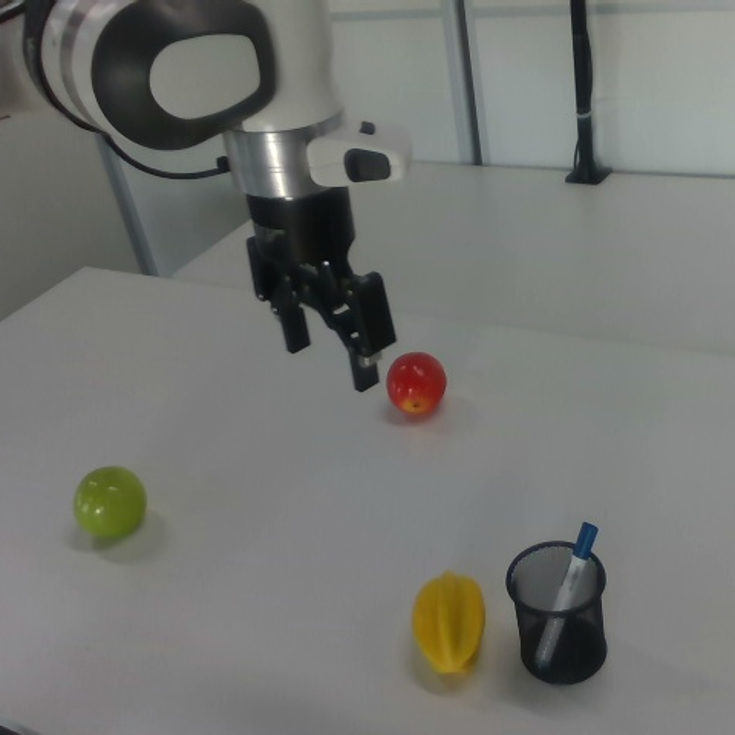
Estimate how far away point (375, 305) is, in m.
0.690
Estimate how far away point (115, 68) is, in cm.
52.9
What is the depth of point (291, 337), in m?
0.791
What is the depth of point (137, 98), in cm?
53.7
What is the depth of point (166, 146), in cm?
56.9
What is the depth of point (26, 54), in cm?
59.2
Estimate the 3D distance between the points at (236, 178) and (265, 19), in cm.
12.0
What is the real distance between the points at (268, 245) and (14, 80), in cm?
19.4
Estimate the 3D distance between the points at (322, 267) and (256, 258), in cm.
9.1
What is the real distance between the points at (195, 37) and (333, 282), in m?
0.209
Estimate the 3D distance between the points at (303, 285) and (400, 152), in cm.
13.3
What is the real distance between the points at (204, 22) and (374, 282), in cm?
21.5
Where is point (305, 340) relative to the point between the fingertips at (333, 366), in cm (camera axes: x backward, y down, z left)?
-2.7, -2.3, 2.7
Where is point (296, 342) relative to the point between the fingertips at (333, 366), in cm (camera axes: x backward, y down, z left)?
-2.0, -2.1, 3.4
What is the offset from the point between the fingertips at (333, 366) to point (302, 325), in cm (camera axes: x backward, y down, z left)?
-1.9, -3.5, 2.9
